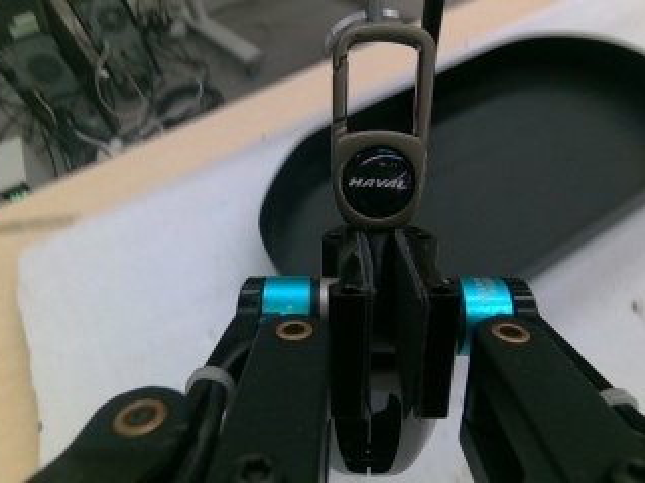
Estimate the distance between the camera and the HAVAL badge @ <379, 182>. (in inches) Leave out the unit.
3.3
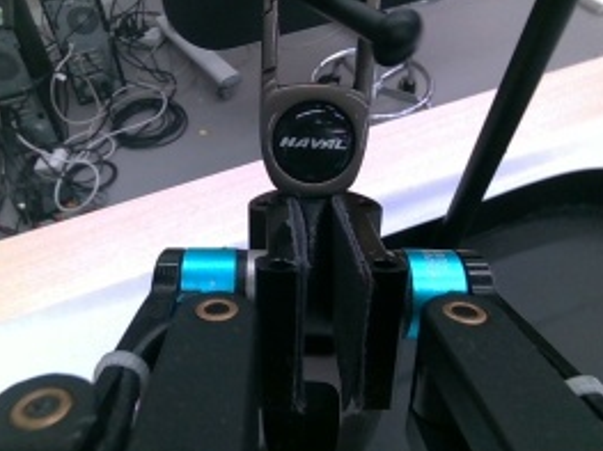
Estimate the distance between the camera and the grey metal carabiner keychain @ <319, 108>. (in inches) Leave out the unit.
3.3
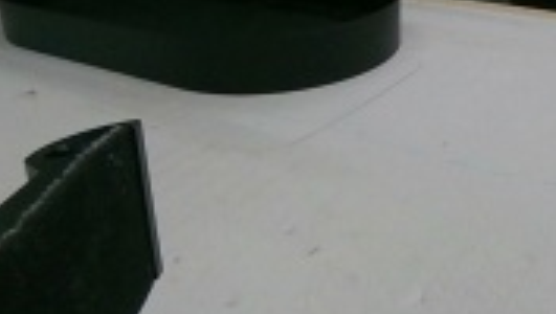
Estimate the distance between the camera and the tray @ <196, 17>. (in inches) Leave out the unit.
19.2
